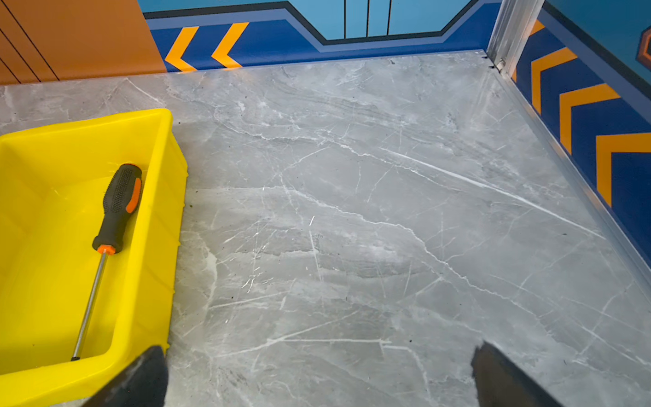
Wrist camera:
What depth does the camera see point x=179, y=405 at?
It's about 23.6 cm away.
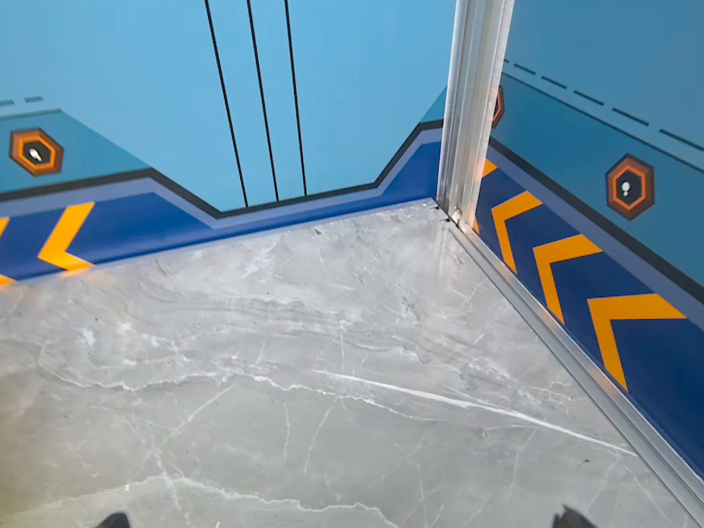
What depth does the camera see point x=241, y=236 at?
It's about 52.8 cm away.
